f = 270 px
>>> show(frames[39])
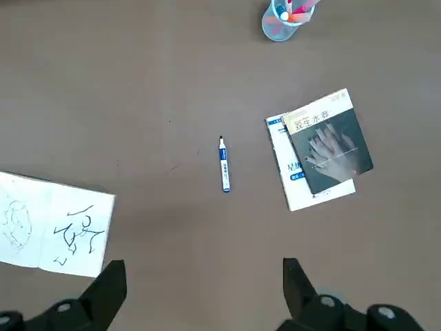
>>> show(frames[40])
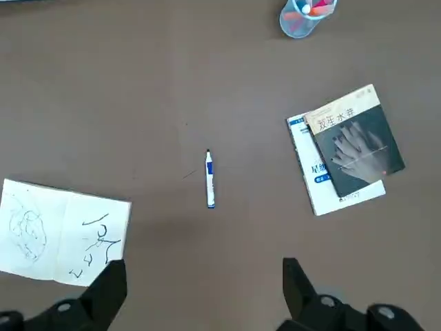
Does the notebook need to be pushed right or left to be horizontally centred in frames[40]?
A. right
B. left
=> A.
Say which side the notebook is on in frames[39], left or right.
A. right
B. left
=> A.
